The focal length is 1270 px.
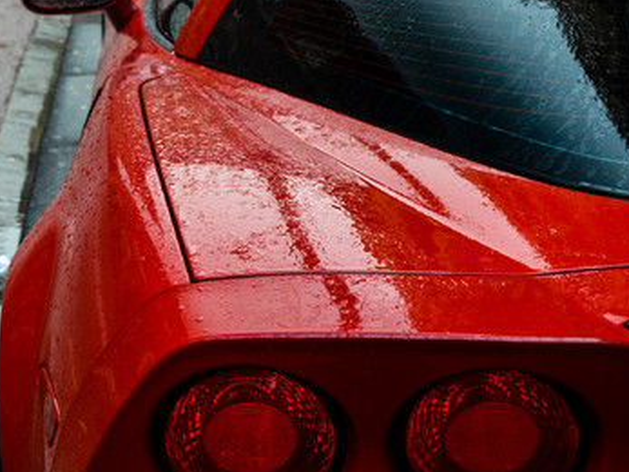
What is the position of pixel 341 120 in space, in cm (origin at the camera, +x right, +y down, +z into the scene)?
(5, -19, 216)

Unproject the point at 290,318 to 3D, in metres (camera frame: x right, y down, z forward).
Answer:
(-0.03, 0.09, 1.47)

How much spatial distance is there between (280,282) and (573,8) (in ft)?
3.07

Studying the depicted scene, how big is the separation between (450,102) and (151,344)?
81 centimetres

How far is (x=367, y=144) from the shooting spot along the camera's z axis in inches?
80.3

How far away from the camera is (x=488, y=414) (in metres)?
1.54

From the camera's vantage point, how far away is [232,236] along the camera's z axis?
5.47 ft

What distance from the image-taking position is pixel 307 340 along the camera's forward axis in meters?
1.45

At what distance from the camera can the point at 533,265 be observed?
161 cm

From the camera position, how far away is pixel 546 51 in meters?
2.13

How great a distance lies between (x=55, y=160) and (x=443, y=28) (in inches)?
147

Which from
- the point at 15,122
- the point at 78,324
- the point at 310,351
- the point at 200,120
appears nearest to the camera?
the point at 310,351

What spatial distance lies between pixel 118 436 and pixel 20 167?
165 inches

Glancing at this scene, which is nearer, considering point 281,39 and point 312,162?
point 312,162

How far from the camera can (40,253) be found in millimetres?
2340

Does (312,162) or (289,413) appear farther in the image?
(312,162)

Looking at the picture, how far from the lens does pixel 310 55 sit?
2356 millimetres

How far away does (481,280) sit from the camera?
1571 millimetres

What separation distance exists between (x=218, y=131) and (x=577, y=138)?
1.90 feet

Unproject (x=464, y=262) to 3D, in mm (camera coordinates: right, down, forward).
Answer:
(188, 32, 1616)

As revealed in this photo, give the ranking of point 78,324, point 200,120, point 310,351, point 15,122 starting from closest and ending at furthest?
point 310,351 < point 78,324 < point 200,120 < point 15,122

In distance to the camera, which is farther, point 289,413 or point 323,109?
point 323,109

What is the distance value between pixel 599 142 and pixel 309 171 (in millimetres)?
444
